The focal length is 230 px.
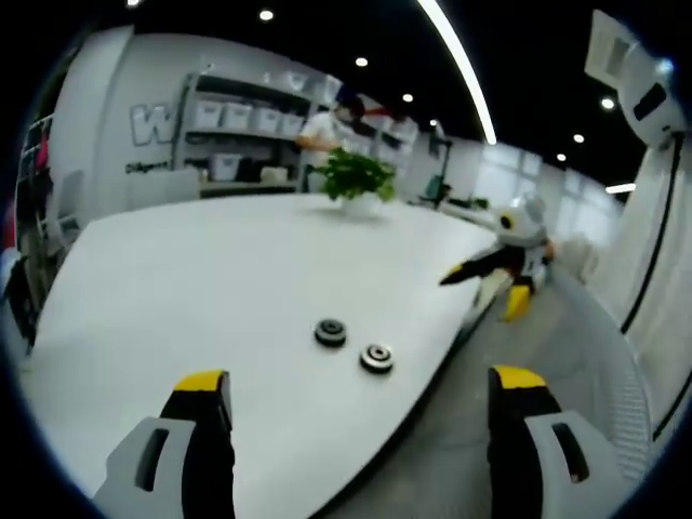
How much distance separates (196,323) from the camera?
257mm

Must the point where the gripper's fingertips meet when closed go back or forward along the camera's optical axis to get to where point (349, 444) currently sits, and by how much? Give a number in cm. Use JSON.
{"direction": "forward", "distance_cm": 4.9}

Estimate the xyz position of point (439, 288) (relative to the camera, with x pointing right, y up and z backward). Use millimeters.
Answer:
(197, -52, -504)

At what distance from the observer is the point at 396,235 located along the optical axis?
0.871m

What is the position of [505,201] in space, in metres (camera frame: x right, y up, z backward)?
(3.223, 1.362, -3.996)

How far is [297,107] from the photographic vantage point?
230.2 centimetres

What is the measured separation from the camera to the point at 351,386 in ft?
0.759

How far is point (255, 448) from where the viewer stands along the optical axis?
139mm

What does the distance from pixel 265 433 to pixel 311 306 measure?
0.221 m

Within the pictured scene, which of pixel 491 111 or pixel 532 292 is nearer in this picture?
pixel 532 292

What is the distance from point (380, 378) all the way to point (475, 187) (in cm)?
522.0

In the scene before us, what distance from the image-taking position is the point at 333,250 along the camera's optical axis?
0.603 meters

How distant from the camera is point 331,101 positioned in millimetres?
2326

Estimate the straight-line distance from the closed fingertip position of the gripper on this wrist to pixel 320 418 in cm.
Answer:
12.1

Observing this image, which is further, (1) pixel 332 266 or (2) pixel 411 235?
(2) pixel 411 235

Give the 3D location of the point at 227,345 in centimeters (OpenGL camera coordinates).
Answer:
(-15.8, -10.0, -24.3)

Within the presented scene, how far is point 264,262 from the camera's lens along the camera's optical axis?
0.469 m

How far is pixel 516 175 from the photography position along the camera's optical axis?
3.752 metres

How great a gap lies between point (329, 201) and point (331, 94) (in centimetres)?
197.4

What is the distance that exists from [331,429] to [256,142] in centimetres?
301.2

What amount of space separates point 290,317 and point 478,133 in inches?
223.46

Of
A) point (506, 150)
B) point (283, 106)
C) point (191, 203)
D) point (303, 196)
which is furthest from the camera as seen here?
point (506, 150)

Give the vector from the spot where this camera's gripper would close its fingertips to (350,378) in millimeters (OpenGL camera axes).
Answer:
(-7, -72, -126)

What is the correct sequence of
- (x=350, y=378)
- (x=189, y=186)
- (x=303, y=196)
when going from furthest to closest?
1. (x=303, y=196)
2. (x=189, y=186)
3. (x=350, y=378)

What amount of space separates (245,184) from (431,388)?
235.1cm

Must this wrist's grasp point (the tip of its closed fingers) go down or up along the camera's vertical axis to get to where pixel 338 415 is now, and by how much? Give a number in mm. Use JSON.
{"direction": "down", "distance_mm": 91}

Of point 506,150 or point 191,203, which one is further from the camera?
point 506,150
